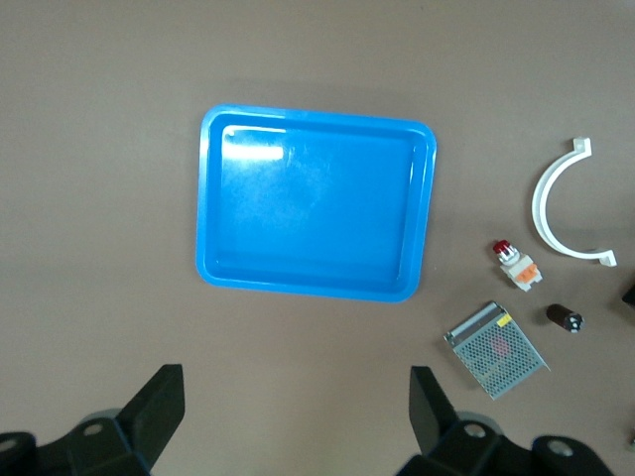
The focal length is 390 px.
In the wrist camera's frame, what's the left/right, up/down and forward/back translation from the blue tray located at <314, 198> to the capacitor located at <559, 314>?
right: 37.2 centimeters; down: 17.6 centimeters; back: 0.2 centimeters

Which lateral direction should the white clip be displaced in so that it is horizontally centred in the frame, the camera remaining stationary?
left

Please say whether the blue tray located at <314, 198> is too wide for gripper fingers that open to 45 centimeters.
nope

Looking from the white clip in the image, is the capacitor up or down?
down

